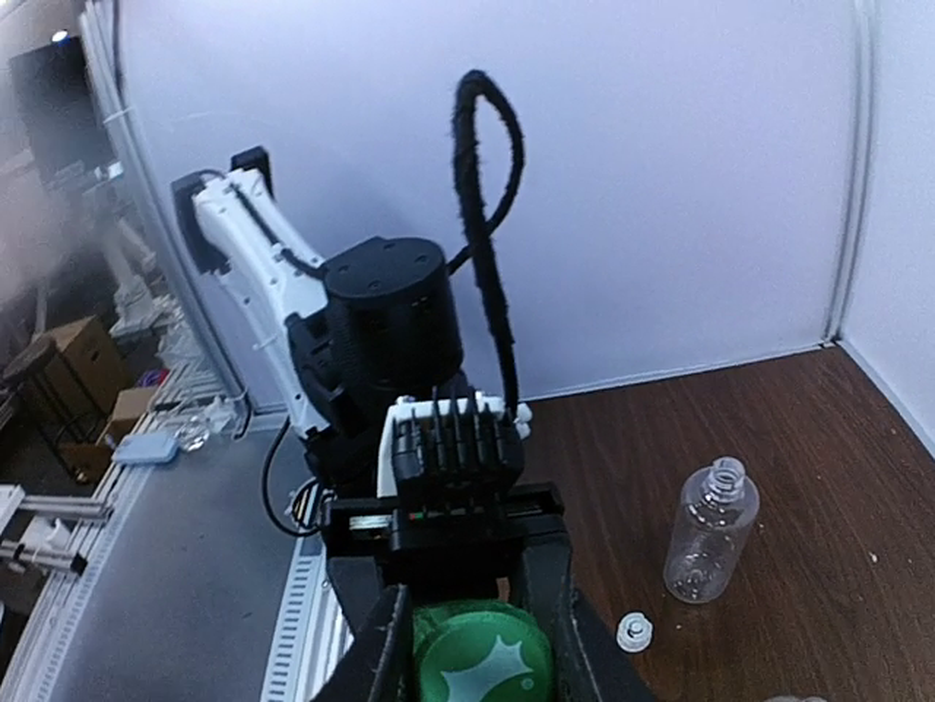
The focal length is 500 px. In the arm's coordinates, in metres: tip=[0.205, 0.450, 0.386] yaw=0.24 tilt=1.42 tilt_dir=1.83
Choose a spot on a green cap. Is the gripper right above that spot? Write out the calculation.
Green cap: pixel (482, 650)
Spot straight below the gripper: below the picture
Offset right in the picture ≈ 0.001 m
Offset up in the picture ≈ -0.009 m, after correcting for the viewing angle (in raw pixels, the point is above the landing spot)
Picture right, in the arm's axes = (cos(yaw), sin(yaw)) = (cos(0.24), sin(0.24)) = (0.971, 0.238)
Picture up, in the arm's axes = (-sin(yaw), cos(yaw)) = (-0.238, 0.971)
Move = offset right · picture right + offset up · picture up = 0.001 · (0.971, 0.238) + (-0.009) · (-0.238, 0.971) = (0.003, -0.009) m
New position = tip + move = (0.205, 0.450) + (0.003, -0.009) = (0.208, 0.441) m
Distance to move = √(0.003² + (-0.009)²) = 0.009 m
Lined up (within 0.02 m)? 0.009 < 0.02, so yes
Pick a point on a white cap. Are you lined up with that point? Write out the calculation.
White cap: pixel (634, 632)
Spot straight below the gripper: below the picture
Offset right in the picture ≈ 0.089 m
Offset up in the picture ≈ 0.135 m
Picture right, in the arm's axes = (cos(yaw), sin(yaw)) = (cos(0.24), sin(0.24)) = (0.971, 0.238)
Picture up, in the arm's axes = (-sin(yaw), cos(yaw)) = (-0.238, 0.971)
Move = offset right · picture right + offset up · picture up = 0.089 · (0.971, 0.238) + 0.135 · (-0.238, 0.971) = (0.054, 0.152) m
New position = tip + move = (0.205, 0.450) + (0.054, 0.152) = (0.259, 0.602) m
Distance to move = √(0.054² + 0.152²) = 0.161 m
Lined up (within 0.02 m)? 0.161 ≥ 0.02, so no
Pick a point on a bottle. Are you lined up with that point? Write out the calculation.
Bottle: pixel (719, 505)
Spot straight below the gripper: below the picture
Offset right in the picture ≈ 0.157 m
Offset up in the picture ≈ 0.173 m
Picture right, in the arm's axes = (cos(yaw), sin(yaw)) = (cos(0.24), sin(0.24)) = (0.971, 0.238)
Picture up, in the arm's axes = (-sin(yaw), cos(yaw)) = (-0.238, 0.971)
Move = offset right · picture right + offset up · picture up = 0.157 · (0.971, 0.238) + 0.173 · (-0.238, 0.971) = (0.111, 0.205) m
New position = tip + move = (0.205, 0.450) + (0.111, 0.205) = (0.316, 0.655) m
Distance to move = √(0.111² + 0.205²) = 0.233 m
Lined up (within 0.02 m)? 0.233 ≥ 0.02, so no
